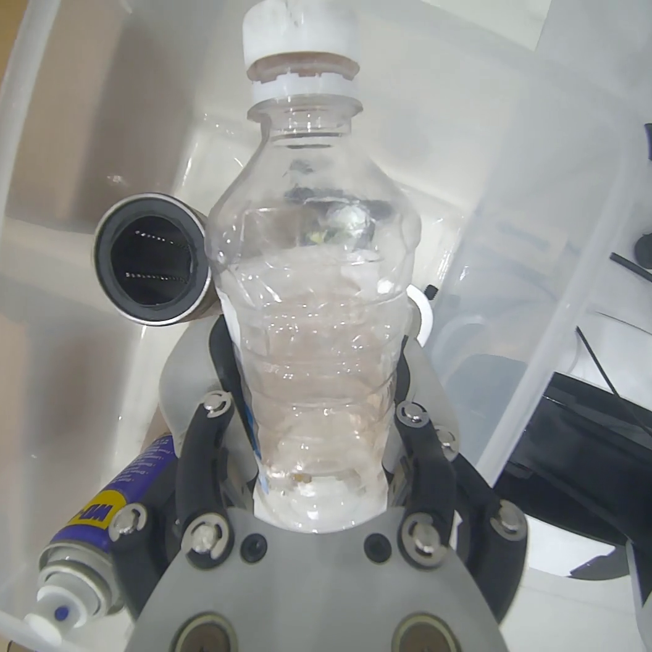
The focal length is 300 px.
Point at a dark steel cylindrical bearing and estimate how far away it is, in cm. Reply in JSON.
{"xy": [150, 259], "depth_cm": 12.4}
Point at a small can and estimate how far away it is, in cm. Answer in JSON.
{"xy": [78, 589], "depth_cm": 10.5}
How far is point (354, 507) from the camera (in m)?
0.112
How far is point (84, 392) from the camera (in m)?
0.153
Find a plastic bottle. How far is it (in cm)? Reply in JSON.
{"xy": [312, 238], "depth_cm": 7.7}
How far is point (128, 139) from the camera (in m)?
0.129
